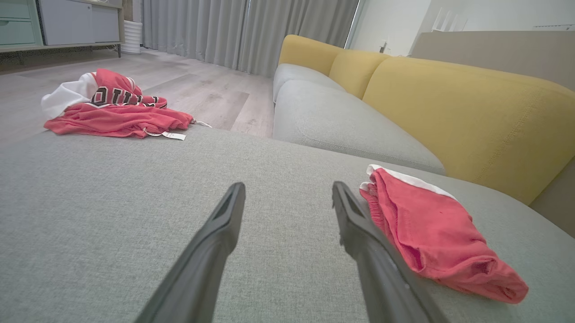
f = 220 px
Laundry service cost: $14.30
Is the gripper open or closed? The gripper is open, with a wide gap between its two fingers.
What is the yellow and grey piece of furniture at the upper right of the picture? It is a sofa with a yellow back and grey seat cushions.
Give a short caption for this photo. Red and white clothes on a grey surface
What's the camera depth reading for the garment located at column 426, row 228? 0.245 m
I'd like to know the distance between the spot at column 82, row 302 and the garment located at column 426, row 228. 0.318 m
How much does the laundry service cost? The laundry service costs $14.30.
